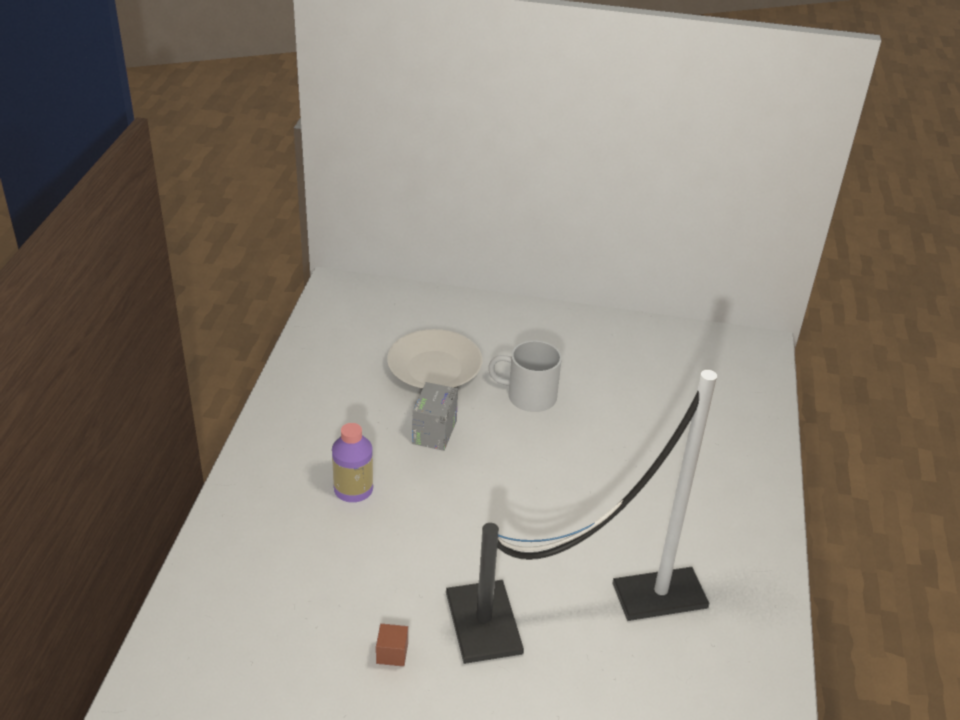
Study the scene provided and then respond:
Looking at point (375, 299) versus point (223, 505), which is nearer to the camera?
point (223, 505)

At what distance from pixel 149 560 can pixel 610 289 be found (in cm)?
110.4

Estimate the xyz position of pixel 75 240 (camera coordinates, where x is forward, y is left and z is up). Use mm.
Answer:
(1834, 651, 192)

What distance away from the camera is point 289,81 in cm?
447.1

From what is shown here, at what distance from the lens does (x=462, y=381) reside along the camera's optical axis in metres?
1.88

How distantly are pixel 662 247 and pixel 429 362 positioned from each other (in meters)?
0.46

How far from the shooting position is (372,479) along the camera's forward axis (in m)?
1.69

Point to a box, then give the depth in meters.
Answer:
(434, 416), 1.737 meters

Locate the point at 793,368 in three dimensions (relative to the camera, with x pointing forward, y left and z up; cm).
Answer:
(197.5, -54.3, -1.5)

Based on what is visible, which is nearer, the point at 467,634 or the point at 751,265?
the point at 467,634

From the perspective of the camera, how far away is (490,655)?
1472 millimetres

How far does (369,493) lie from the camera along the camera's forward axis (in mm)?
1693

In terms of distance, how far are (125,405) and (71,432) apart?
209mm

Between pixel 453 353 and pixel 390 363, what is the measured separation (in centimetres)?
11.9

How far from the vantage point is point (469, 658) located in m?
1.47

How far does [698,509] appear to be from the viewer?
1.71 m

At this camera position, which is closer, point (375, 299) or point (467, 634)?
point (467, 634)

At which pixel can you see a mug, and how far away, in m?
(530, 383), 1.821 m

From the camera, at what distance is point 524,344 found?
1862 mm
